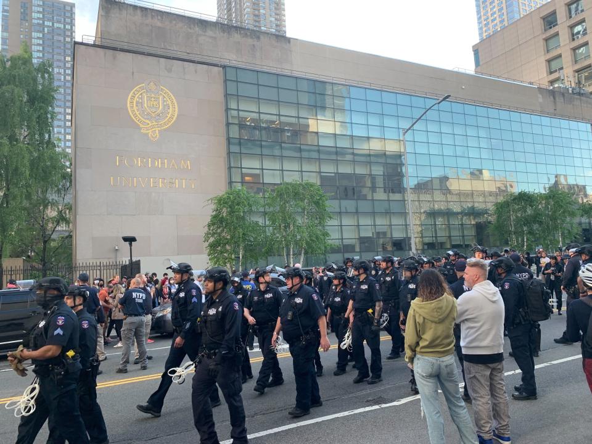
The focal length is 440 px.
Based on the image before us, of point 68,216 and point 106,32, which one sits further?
point 68,216

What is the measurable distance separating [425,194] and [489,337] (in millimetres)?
38927

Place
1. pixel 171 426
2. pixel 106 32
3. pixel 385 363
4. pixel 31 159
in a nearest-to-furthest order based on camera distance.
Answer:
pixel 171 426 < pixel 385 363 < pixel 31 159 < pixel 106 32

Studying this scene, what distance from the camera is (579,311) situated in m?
4.48

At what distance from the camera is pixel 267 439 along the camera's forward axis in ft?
16.5

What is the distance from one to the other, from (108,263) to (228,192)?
9.44 m

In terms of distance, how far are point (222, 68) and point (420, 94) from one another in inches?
842

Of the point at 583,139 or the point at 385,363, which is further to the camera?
the point at 583,139

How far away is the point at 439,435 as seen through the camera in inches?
159

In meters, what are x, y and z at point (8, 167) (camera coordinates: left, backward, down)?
(17.13, -26.16, -3.25)

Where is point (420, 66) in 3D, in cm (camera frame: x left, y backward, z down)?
(-1325, -4659, -1652)

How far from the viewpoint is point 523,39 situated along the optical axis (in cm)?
7644

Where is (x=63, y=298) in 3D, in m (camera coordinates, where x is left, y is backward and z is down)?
(2.49, -4.71, 0.82)

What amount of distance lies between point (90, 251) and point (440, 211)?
101ft

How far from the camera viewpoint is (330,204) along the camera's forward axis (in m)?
36.5

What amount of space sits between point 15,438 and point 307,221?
85.1 feet

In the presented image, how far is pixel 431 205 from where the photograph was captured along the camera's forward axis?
41.9 metres

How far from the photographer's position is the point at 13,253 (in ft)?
144

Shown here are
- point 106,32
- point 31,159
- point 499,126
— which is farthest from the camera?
point 499,126

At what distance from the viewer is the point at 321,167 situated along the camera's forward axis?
1475 inches

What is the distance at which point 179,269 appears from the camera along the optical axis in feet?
21.9

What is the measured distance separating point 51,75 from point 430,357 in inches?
1307

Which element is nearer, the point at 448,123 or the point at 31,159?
the point at 31,159
